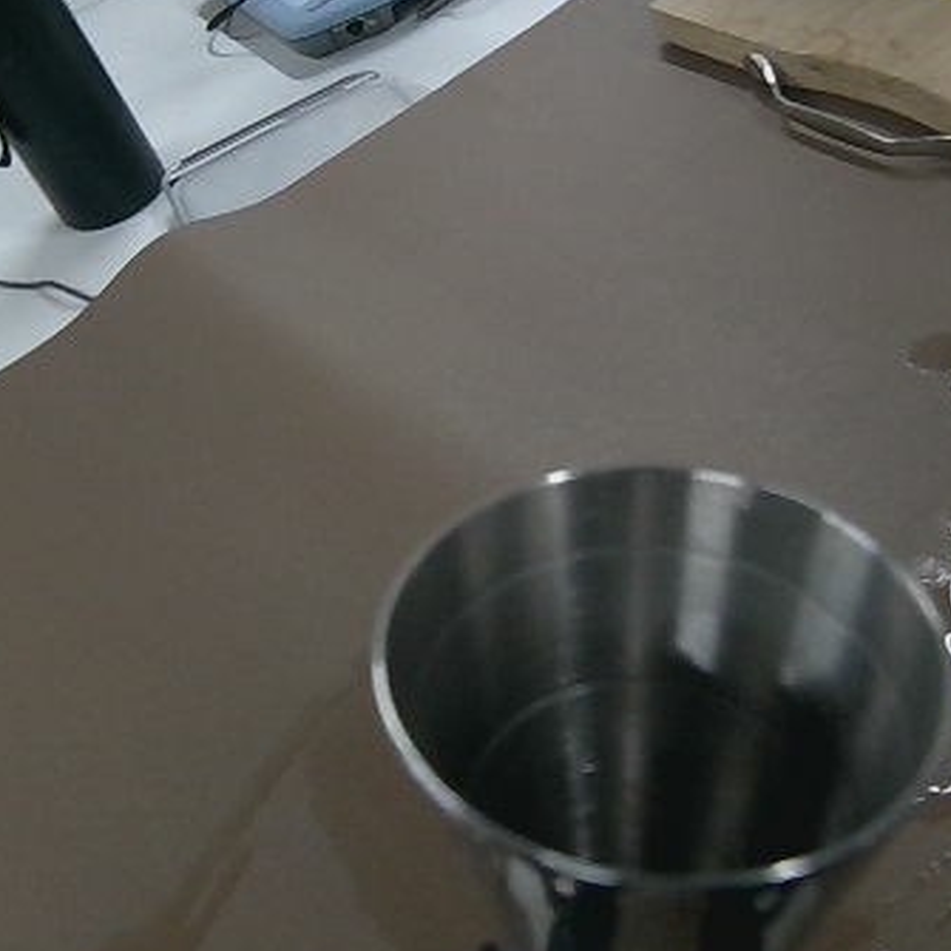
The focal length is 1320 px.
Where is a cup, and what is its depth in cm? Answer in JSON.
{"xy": [662, 682], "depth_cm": 18.7}
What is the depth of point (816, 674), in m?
0.17
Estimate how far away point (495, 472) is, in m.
0.39
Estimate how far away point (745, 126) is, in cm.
49.1
